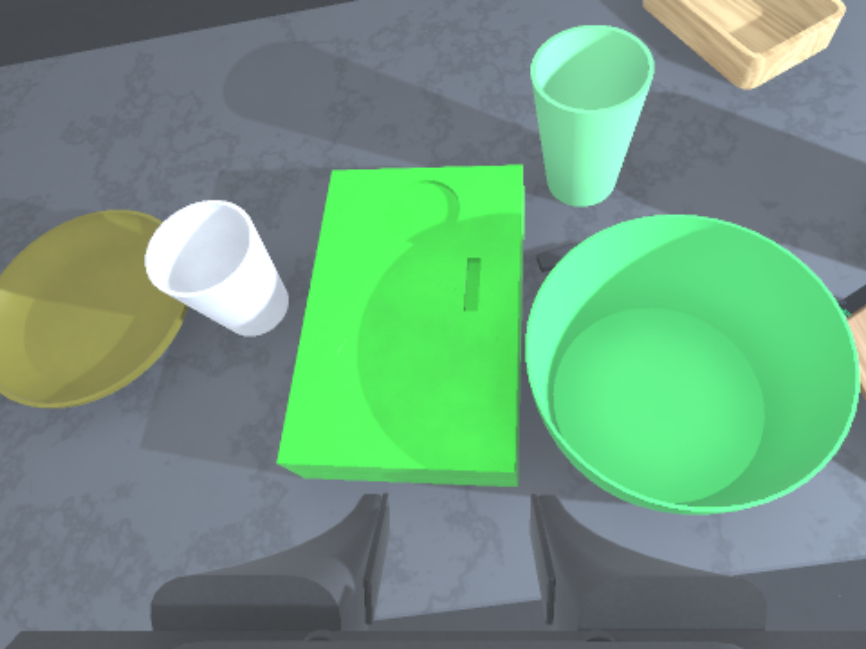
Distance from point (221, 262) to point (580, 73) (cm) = 29.1
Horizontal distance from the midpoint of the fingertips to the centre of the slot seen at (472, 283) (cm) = 17.3
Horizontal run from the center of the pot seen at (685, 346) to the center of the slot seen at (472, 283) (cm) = 13.4
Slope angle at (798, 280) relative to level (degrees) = 86
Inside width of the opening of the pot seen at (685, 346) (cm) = 16.2
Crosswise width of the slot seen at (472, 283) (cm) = 0.9
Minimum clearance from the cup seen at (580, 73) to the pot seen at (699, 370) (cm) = 6.7
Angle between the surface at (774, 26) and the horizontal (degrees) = 0
